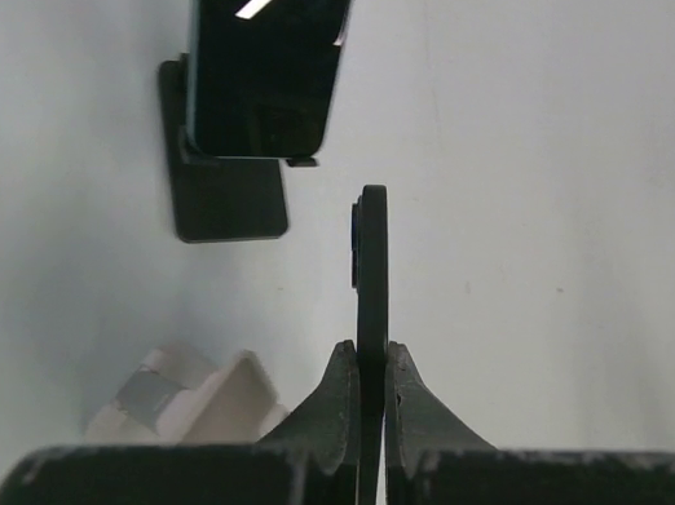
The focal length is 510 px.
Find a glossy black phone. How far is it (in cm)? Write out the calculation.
Location: (268, 27)
Opposite edges: (189, 58), (337, 66)
Span in pixels = √((337 − 189)² + (66 − 58)²) = 148 px
Actual span ≈ 7.0 cm
Distance = focal length × actual span / span in pixels = 510 × 7.0 / 148 = 24.1 cm
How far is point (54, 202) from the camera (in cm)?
27.2
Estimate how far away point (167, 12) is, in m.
0.322
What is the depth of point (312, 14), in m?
0.231
